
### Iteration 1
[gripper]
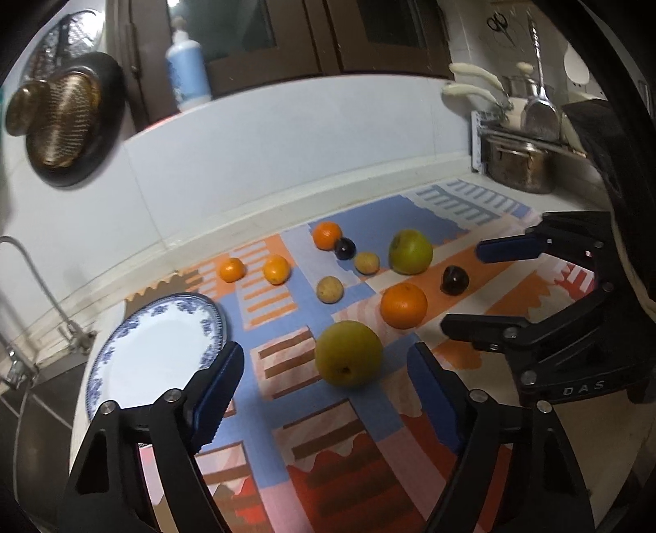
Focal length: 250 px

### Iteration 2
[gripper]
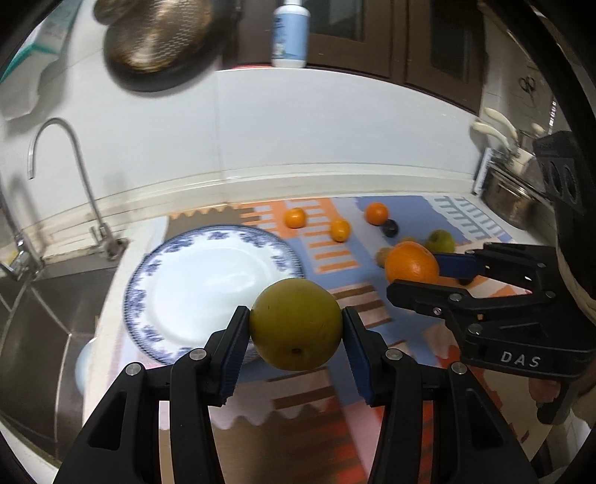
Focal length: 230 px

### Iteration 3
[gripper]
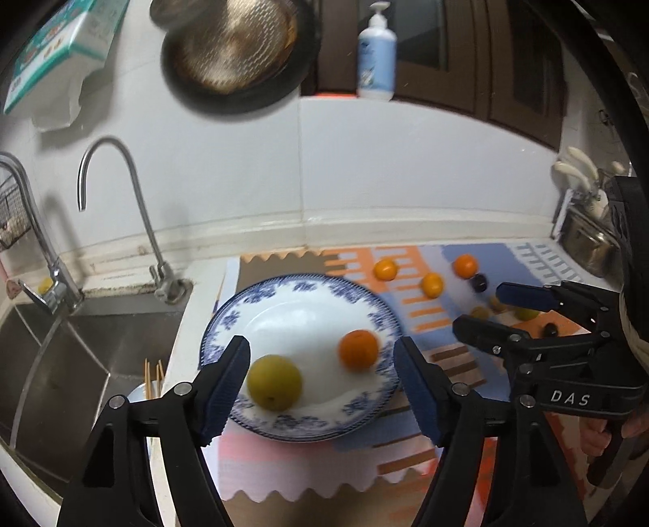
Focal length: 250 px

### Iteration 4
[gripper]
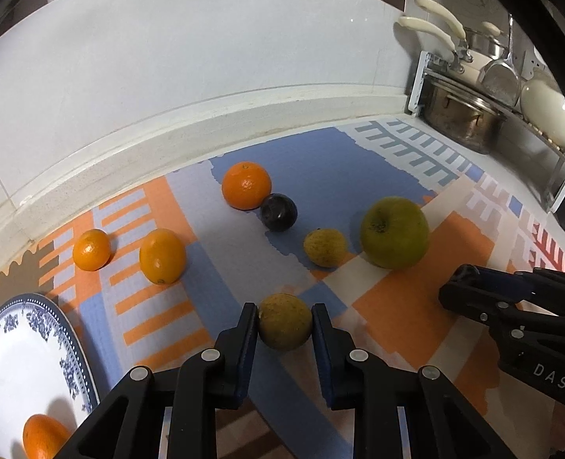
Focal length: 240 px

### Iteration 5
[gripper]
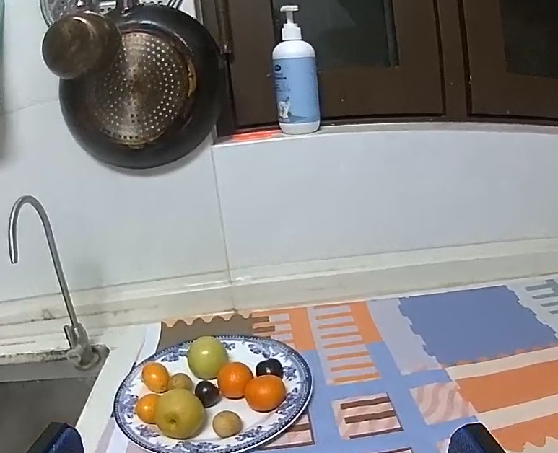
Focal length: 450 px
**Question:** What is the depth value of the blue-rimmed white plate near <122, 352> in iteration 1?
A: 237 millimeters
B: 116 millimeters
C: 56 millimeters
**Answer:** A

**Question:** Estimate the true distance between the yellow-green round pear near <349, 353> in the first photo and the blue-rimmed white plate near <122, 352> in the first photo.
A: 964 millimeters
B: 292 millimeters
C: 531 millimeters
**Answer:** B

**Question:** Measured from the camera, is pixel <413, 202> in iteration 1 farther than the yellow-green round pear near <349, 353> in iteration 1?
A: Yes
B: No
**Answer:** A

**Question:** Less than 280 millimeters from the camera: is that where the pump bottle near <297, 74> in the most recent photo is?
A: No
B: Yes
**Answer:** A

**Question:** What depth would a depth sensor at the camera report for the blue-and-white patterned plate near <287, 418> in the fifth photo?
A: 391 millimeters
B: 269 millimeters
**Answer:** A

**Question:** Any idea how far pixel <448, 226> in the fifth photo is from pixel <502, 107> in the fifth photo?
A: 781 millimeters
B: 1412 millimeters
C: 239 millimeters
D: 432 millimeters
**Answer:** C

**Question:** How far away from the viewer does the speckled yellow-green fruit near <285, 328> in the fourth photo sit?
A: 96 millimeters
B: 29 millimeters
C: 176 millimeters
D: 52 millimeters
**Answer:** A

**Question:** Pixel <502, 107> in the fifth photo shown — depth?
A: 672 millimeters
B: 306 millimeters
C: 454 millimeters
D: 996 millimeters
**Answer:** A

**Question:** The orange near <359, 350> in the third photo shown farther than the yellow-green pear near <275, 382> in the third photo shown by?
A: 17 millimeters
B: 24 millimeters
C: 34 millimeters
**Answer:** C

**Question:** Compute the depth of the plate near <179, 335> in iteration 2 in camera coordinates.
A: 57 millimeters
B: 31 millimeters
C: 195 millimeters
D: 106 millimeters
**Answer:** C

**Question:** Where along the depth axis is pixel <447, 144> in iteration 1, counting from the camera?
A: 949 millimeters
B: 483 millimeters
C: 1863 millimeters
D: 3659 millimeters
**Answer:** B

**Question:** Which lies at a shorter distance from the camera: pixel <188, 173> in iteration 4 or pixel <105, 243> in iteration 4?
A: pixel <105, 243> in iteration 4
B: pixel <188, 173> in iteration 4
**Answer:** A

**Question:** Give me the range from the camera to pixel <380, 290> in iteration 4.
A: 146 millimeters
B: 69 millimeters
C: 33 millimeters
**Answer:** A

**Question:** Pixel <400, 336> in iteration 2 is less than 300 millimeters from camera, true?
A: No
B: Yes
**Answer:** B

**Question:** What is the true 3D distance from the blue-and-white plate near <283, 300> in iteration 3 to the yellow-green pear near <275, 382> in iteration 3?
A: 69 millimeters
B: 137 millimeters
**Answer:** B

